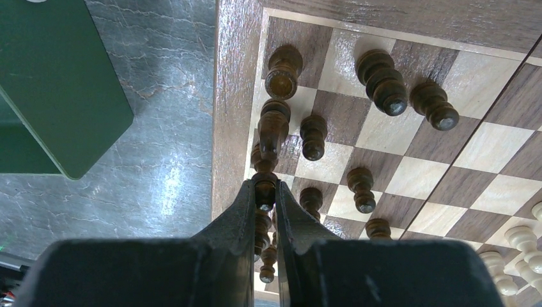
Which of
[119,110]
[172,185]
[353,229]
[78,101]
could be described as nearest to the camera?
[78,101]

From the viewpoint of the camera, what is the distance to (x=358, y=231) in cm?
20.5

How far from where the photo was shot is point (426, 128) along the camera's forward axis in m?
0.150

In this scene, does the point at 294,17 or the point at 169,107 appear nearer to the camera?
the point at 294,17

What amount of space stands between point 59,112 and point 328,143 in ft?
0.471

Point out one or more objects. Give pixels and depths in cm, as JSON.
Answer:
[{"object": "board", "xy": [233, 96], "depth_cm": 15.2}]

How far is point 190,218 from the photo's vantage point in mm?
257

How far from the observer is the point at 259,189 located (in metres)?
0.130

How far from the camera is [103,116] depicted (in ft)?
0.548

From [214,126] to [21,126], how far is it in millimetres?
157

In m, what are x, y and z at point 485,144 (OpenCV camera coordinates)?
(0.120, -0.005, 0.151)

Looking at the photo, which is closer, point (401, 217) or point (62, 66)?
point (62, 66)

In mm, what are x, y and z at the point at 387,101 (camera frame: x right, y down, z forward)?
(43, -20, 102)

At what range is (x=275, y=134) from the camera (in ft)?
0.422

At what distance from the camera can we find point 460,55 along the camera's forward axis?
0.126 meters

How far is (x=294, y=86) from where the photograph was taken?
4.44 inches

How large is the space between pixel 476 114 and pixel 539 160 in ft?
0.171

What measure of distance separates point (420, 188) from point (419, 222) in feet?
0.109
